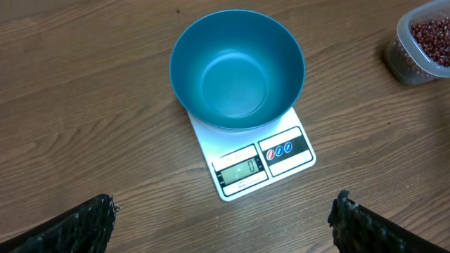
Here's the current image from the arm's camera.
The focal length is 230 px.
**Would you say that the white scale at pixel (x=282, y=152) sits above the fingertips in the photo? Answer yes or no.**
yes

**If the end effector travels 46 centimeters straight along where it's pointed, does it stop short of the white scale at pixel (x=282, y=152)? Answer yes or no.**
no

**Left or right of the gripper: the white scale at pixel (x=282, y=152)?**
right

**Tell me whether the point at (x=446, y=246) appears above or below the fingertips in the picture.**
below

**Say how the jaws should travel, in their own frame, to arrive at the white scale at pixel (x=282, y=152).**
right 8.3 centimeters / down 10.8 centimeters / forward 21.4 centimeters

